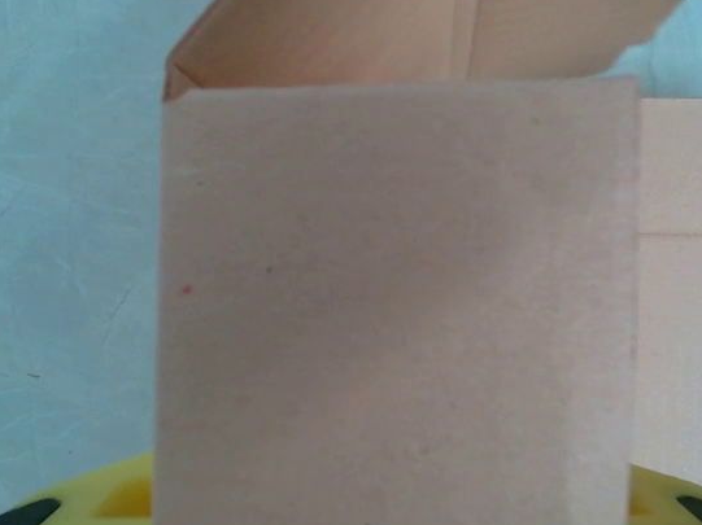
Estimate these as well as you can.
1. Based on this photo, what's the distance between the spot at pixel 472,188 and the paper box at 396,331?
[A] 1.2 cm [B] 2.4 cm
A
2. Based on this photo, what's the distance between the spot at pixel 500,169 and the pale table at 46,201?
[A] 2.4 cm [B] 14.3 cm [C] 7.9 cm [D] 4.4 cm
B
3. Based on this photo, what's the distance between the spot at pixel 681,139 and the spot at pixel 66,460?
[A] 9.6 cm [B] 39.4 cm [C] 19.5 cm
C
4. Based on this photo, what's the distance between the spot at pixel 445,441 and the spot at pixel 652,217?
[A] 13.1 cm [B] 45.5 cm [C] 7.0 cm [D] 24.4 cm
A
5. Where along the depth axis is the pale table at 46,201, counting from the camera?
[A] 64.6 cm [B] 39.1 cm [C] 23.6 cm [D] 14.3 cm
D
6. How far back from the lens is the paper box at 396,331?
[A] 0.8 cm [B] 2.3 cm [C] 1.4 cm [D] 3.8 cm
D
